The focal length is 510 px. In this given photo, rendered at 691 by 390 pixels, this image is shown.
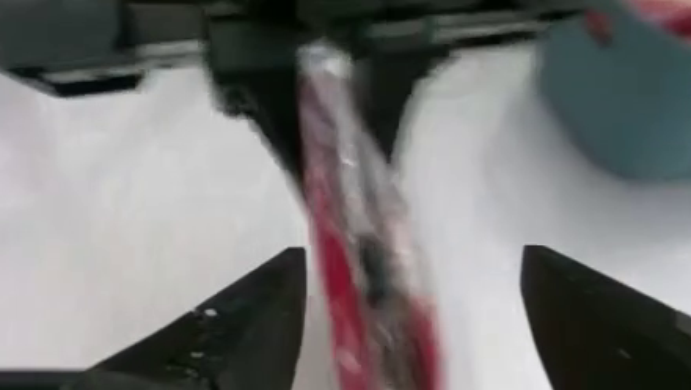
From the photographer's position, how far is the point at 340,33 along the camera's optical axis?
0.15 meters

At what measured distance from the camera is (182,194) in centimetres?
33.0

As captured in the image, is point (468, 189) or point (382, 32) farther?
point (468, 189)

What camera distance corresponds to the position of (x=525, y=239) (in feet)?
1.05

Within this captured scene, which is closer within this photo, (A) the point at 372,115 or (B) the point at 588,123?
(A) the point at 372,115

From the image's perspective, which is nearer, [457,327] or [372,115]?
[372,115]

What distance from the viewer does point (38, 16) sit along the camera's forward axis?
0.13 meters

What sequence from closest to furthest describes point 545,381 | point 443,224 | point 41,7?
1. point 41,7
2. point 545,381
3. point 443,224

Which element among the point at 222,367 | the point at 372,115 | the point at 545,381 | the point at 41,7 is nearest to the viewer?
the point at 222,367

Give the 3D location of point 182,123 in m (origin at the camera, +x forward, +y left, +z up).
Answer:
(0.370, 0.117, 0.052)

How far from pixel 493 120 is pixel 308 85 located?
273 mm

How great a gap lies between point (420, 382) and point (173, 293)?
203 mm

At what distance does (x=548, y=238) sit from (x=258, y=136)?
0.687 ft

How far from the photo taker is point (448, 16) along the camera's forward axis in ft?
0.55

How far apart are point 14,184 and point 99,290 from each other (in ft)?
0.34

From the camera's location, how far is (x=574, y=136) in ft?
1.23

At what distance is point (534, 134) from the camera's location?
378mm

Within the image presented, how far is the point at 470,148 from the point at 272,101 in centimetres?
24.4

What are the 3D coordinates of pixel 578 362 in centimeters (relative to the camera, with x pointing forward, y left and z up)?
(8.2, -3.8, -2.7)

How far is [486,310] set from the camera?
0.945 feet

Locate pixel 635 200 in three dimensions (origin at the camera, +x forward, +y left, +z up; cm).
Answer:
(34.3, -20.1, -0.4)

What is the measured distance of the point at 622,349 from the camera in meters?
0.07
